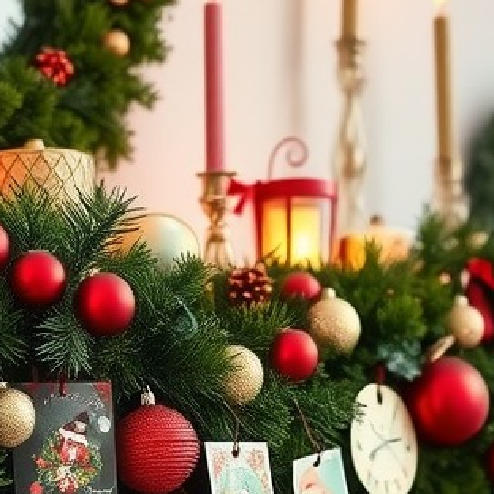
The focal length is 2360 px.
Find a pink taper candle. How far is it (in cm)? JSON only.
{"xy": [212, 79], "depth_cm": 203.7}
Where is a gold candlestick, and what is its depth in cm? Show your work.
Location: (352, 138)
Opposite edges: (352, 35), (352, 231)
Size in the image = 231 - 35 = 196 px
True size ≈ 19.8 cm
Distance from the camera = focal length · true size / size in the image = 2360 · 19.8 / 196 = 238.4 cm
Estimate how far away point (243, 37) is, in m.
2.33
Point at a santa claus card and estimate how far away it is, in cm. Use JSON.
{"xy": [67, 467], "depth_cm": 170.1}
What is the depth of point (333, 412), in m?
1.91
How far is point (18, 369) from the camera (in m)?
1.72
